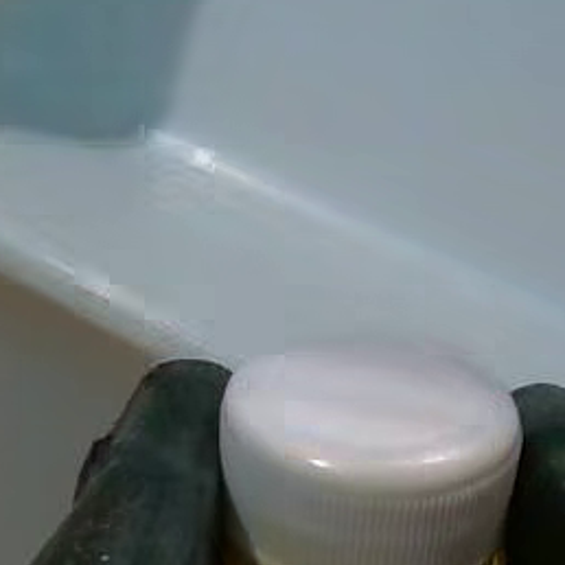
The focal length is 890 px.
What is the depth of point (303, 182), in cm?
18.5
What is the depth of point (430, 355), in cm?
9.2
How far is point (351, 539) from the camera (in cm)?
7.4
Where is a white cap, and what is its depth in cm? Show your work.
Position in the image: (369, 456)
Edges: (228, 489), (511, 489)
Size in pixels = 511 − 228 = 283 px
Real size ≈ 2.5 cm
Distance from the camera = focal length × real size ÷ size in pixels = 890 × 2.5 ÷ 283 = 7.9 cm
